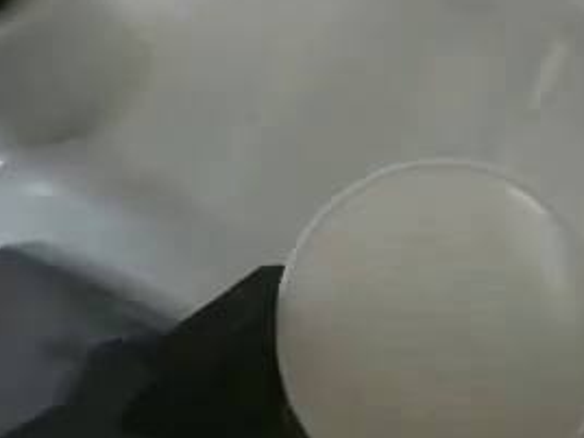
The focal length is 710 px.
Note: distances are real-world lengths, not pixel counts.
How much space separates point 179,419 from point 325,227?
0.037 metres

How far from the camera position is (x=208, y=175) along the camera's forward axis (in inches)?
13.31

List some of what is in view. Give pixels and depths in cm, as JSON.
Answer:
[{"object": "white cap", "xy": [443, 321], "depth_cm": 8.9}]

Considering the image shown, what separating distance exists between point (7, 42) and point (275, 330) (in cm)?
24.9

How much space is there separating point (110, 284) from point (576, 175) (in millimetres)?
195

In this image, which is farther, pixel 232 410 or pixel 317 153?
pixel 317 153

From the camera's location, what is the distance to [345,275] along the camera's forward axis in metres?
0.092

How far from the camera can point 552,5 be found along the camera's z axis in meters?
0.333

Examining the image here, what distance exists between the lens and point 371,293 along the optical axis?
0.299 feet

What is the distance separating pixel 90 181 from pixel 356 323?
28.2 cm

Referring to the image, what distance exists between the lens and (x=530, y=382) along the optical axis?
8.6 cm

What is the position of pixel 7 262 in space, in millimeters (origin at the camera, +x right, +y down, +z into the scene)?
(-90, 14, 239)

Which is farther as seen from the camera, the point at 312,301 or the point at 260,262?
the point at 260,262

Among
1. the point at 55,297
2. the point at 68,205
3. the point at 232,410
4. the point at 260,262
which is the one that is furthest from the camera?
the point at 68,205

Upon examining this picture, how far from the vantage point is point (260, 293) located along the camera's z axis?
98mm

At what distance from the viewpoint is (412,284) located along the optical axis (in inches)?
3.55

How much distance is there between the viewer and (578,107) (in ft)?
1.010

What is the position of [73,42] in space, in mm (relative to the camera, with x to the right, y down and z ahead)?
(-93, -76, 310)
